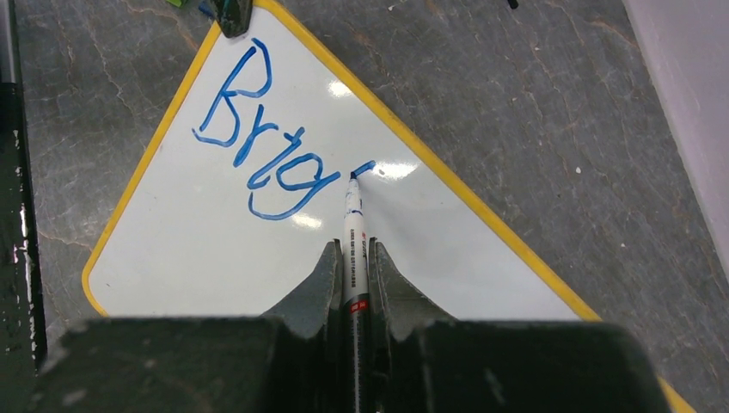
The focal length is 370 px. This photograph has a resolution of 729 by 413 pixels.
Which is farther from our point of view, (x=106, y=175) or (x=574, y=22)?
(x=574, y=22)

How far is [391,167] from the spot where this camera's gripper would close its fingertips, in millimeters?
53

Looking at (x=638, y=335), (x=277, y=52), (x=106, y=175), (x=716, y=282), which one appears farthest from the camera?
(x=716, y=282)

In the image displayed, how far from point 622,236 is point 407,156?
0.372m

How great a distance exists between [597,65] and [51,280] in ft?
2.066

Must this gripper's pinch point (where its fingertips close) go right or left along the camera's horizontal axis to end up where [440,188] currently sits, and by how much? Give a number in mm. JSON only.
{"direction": "right", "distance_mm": 39}

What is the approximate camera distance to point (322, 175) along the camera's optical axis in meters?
0.199

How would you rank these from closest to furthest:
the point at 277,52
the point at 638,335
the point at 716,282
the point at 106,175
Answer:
the point at 277,52, the point at 106,175, the point at 638,335, the point at 716,282

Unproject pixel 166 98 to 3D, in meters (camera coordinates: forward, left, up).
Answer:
(0.364, 0.194, 0.108)

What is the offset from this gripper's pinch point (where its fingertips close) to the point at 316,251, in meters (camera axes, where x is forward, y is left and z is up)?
(0.065, 0.025, -0.008)

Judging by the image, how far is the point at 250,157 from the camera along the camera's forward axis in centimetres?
21.1

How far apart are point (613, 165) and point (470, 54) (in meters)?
0.215

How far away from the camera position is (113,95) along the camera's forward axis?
0.356 m

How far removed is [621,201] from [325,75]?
1.345ft

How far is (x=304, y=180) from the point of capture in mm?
203

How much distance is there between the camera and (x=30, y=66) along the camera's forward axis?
0.349 m

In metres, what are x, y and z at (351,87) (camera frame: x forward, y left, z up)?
(0.179, 0.006, 0.058)

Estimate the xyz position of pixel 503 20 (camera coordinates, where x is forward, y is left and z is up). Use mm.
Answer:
(452, -172, 230)

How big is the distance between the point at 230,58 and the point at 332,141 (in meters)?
0.071

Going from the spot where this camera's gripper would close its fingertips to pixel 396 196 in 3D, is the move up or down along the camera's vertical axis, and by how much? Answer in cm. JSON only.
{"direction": "up", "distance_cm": 2.3}

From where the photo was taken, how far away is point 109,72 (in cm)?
36.0

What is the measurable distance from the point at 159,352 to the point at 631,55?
612 millimetres

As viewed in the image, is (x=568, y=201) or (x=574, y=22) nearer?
(x=568, y=201)

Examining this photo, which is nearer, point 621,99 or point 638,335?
point 638,335

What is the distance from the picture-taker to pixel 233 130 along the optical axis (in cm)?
20.9

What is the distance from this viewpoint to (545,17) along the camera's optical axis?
1.524ft

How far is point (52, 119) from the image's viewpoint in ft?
1.126
